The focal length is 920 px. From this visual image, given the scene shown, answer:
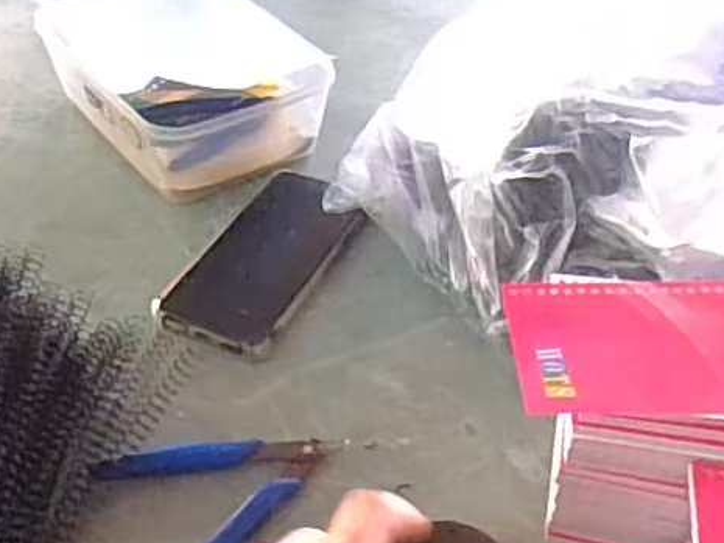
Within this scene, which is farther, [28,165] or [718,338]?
[28,165]

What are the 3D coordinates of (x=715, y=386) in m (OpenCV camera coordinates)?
(0.150, 0.049, 0.398)

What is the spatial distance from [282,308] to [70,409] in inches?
6.10

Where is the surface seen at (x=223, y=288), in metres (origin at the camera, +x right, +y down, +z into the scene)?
(-0.089, 0.011, 0.589)

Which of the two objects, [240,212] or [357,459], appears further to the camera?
[240,212]

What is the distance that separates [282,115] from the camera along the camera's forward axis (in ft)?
2.362

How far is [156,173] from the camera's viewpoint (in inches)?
27.14

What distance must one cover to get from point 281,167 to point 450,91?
0.144 m

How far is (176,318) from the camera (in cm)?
56.4

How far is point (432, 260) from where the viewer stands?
0.616m

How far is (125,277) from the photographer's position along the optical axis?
602mm

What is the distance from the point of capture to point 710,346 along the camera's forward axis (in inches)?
16.25

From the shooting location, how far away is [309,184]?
68.2 cm

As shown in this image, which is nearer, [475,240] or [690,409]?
[690,409]

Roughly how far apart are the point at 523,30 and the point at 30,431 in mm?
471

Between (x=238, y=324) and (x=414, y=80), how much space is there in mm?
246

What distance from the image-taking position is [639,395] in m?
0.397

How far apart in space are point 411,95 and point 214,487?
13.20 inches

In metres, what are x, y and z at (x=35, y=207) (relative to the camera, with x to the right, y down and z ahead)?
(-0.241, -0.047, 0.671)

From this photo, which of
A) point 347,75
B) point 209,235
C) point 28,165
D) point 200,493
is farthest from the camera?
point 347,75

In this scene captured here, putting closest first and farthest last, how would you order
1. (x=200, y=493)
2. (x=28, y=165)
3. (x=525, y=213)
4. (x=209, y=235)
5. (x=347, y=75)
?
(x=200, y=493) → (x=525, y=213) → (x=209, y=235) → (x=28, y=165) → (x=347, y=75)

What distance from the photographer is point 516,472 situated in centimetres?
50.1

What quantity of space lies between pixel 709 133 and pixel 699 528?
0.250 meters
